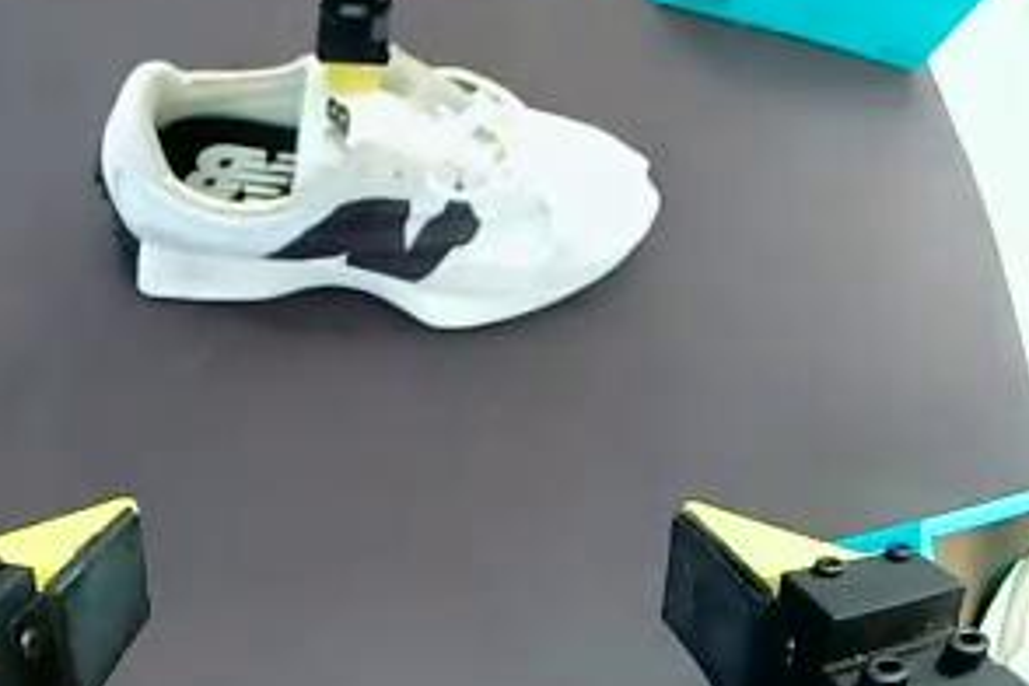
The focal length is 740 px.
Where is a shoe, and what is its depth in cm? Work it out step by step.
Location: (435, 194)
Endpoints: (366, 291), (392, 62)
Size in pixels = √((392 − 366)² + (291 − 62)²) = 230 px
Real size ≈ 11.3 cm
Distance = focal length × real size ÷ size in pixels = 740 × 11.3 ÷ 230 = 36.4 cm
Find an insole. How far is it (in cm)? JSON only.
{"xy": [239, 159], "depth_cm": 36.5}
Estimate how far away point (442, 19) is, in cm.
49.0
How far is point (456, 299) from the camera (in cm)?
37.5
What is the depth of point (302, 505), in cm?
33.9
